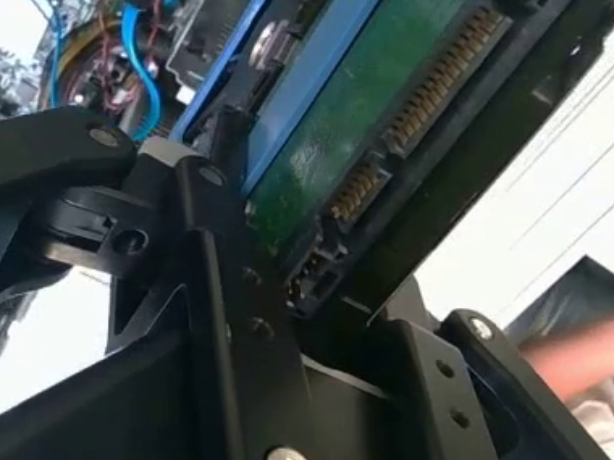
From the viewpoint of this photo, the point at (256,354) is 8 cm away.
In camera coordinates, the point at (399,125) has a depth of 10 cm.
The point at (222,28) sits 24 cm from the camera.
Seen from the camera, the point at (311,259) lies at a depth of 11 cm.
In camera coordinates, the point at (319,68) has a depth of 12 cm.
